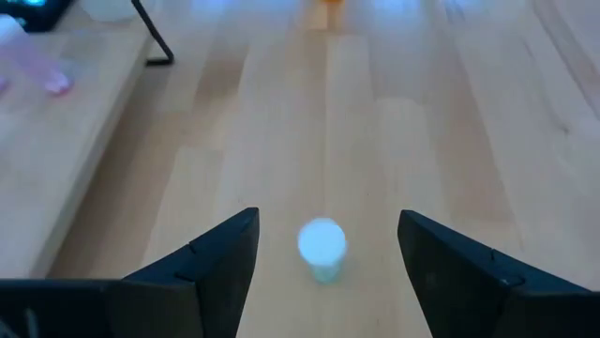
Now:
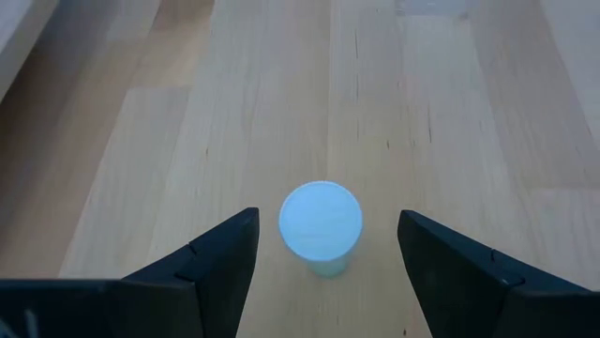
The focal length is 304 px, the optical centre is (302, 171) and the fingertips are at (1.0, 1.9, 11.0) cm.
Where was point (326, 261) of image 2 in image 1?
[323, 267]
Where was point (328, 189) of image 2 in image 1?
[327, 225]
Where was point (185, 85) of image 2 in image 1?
[220, 148]
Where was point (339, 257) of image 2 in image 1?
[333, 264]
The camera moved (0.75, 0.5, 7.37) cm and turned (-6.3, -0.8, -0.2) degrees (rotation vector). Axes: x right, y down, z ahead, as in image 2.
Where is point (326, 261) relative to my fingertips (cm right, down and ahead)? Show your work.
In image 1: (323, 267)
Lens distortion: small
Corrected for the turn = (323, 267) rotated by (6.3, 0.8, 0.2) degrees = (326, 231)
Disparity in y = 231 − 261 = -30 px
Pixels from centre = 231 − 171 = 60 px
Depth = (focal length × move down − pixels from centre × move ahead) / disparity = (304 × 0.5 − 60 × 7.37) / (-30) = (152 − 442.2) / (-30) = -290.2 / (-30) = 9.7 cm
Right of the camera = (x − centre x) × depth / focal length = (326 − 302) × 9.7 / 304 = 0.8 cm
Down from the camera = (y − centre y) × depth / focal length = (261 − 171) × 9.7 / 304 = 2.9 cm
Offset = (right, down, depth) − fingertips = (0.8, 2.9, 9.7) − (1.0, 1.9, 11.0) = (-0.2, 1.0, -1.3) cm
Would the fingertips close on that exact spot? yes
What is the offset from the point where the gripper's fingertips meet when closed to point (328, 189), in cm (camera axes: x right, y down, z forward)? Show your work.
In image 1: (327, 225)
Lens distortion: small
Corrected for the turn = (327, 225) rotated by (6.3, 0.8, 0.2) degrees = (331, 191)
Disparity in x = 331 − 328 = 3 px, too small to triangulate
Estimated depth ≈ 9.7 cm
Right of the camera = (x − centre x) × depth / focal length = (328 − 302) × 9.7 / 304 = 0.8 cm
Down from the camera = (y − centre y) × depth / focal length = (189 − 171) × 9.7 / 304 = 0.6 cm
Offset = (right, down, depth) − fingertips = (0.8, 0.6, 9.7) − (1.0, 1.9, 11.0) = (-0.2, -1.3, -1.3) cm
Would the fingertips close on that exact spot? maybe
